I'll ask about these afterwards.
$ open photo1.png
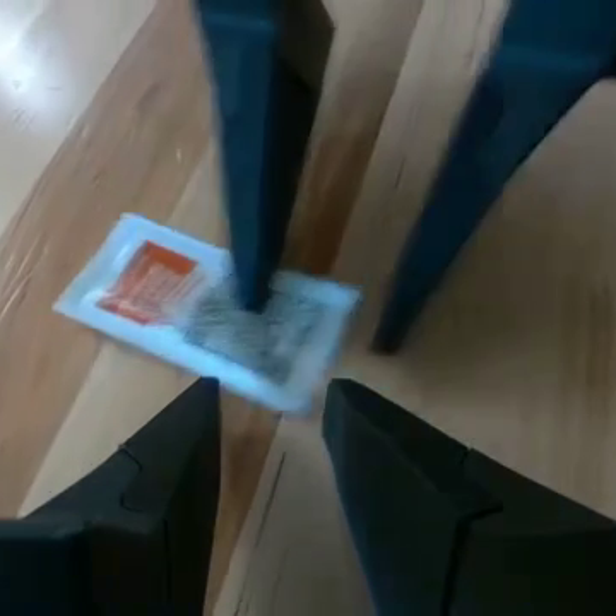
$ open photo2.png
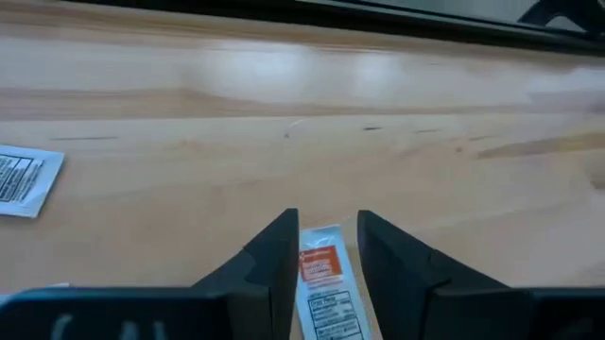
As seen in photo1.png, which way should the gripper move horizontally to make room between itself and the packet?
Right
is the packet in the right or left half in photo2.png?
Left
